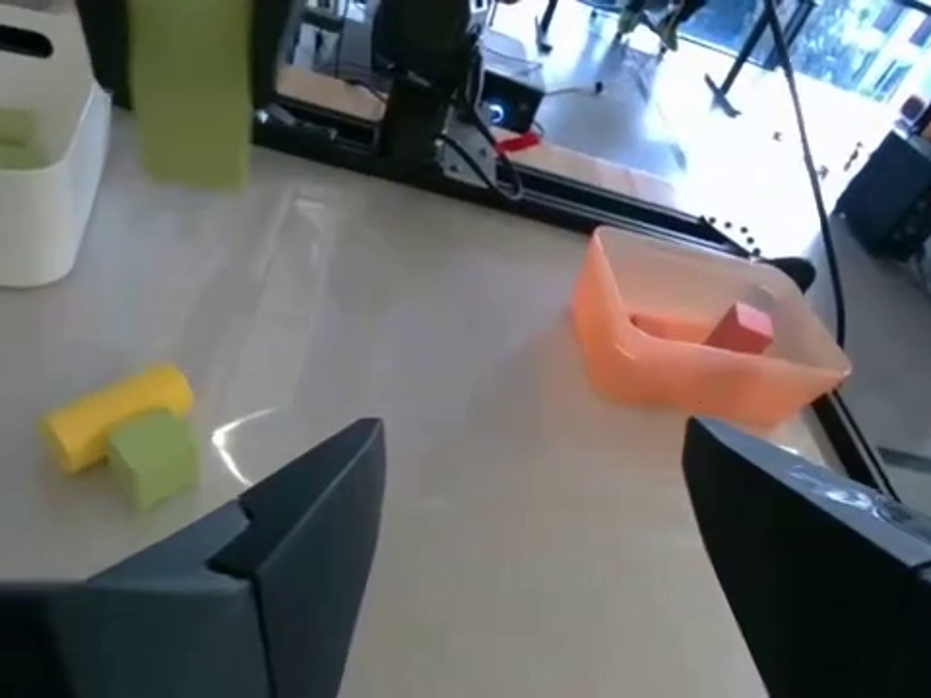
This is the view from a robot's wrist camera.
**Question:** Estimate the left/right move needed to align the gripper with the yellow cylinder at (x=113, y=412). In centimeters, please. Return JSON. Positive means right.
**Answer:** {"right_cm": -18.3}

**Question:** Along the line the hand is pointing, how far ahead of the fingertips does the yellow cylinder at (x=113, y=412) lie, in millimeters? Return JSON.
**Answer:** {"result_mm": 159}

